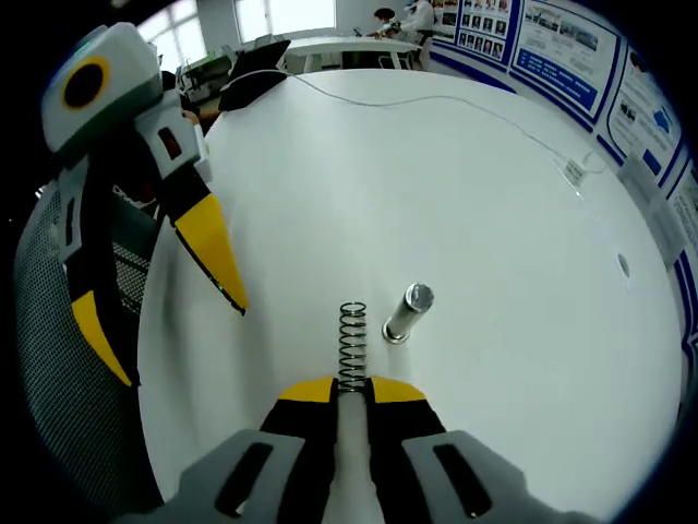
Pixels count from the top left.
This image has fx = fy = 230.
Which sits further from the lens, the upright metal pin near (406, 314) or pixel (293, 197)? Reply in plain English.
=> Between the upright metal pin near (406, 314) and pixel (293, 197), the one that lies farther from the camera is pixel (293, 197).
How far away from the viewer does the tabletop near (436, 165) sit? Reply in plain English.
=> The distance from the camera to the tabletop near (436, 165) comes out to 21.1 centimeters.
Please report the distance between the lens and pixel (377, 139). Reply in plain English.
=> Looking through the camera, pixel (377, 139) is about 23.5 centimeters away.
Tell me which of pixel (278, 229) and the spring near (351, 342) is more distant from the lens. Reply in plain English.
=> Given pixel (278, 229) and the spring near (351, 342), the farther one from the lens is pixel (278, 229).
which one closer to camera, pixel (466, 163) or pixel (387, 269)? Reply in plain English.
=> In the depth comparison of pixel (466, 163) and pixel (387, 269), the closer one is pixel (387, 269).
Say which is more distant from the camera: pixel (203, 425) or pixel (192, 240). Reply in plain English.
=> Of pixel (203, 425) and pixel (192, 240), the more remote from the camera is pixel (203, 425).
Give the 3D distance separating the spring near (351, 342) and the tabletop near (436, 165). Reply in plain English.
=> As the crow flies, the spring near (351, 342) to the tabletop near (436, 165) is 19.3 centimeters.
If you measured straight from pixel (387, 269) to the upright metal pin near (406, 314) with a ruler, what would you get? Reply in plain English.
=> Measured point to point, pixel (387, 269) and the upright metal pin near (406, 314) are 6.9 centimeters apart.
